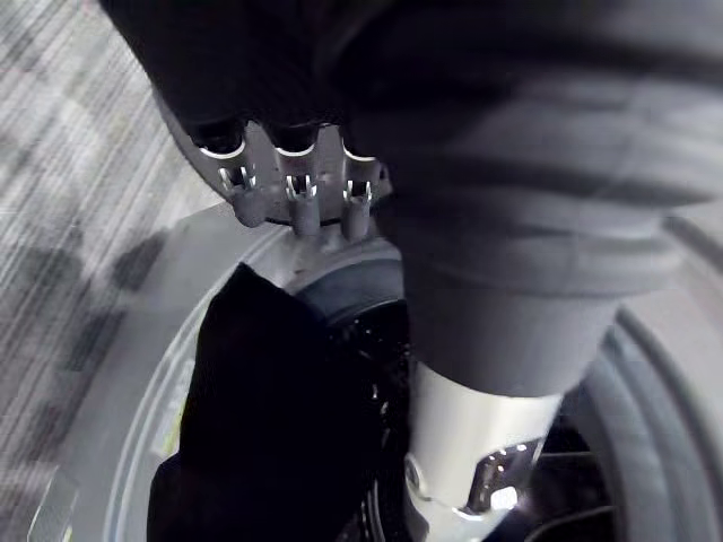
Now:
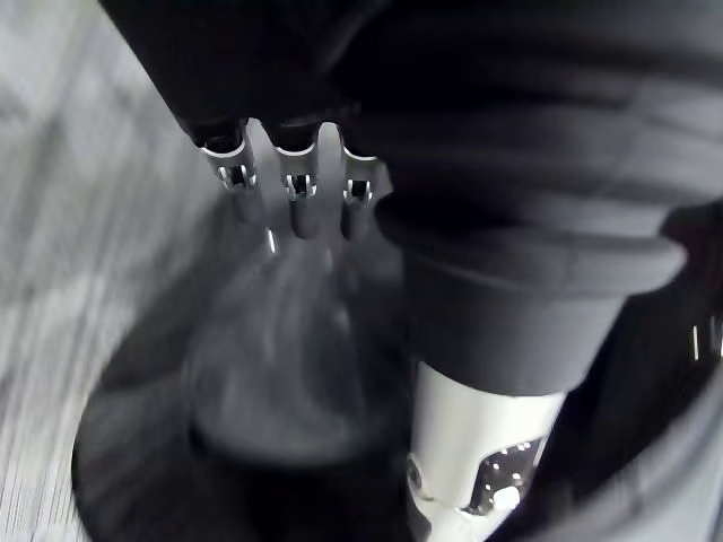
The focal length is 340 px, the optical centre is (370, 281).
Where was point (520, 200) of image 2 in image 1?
on the gripper
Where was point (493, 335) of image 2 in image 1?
on the gripper
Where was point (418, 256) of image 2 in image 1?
on the gripper
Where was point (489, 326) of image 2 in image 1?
on the gripper
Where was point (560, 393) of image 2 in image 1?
on the gripper
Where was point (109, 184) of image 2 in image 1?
out of view
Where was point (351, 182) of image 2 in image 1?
on the gripper
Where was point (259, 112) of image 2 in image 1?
on the gripper
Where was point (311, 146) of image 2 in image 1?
on the gripper
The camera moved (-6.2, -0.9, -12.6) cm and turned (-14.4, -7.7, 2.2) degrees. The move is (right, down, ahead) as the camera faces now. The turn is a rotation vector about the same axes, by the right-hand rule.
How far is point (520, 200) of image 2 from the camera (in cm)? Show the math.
In image 1: it moves with the camera, so can't triangulate
Estimated depth ≈ 5.2 cm
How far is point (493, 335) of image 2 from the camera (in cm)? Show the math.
In image 1: it moves with the camera, so can't triangulate
Estimated depth ≈ 6.1 cm
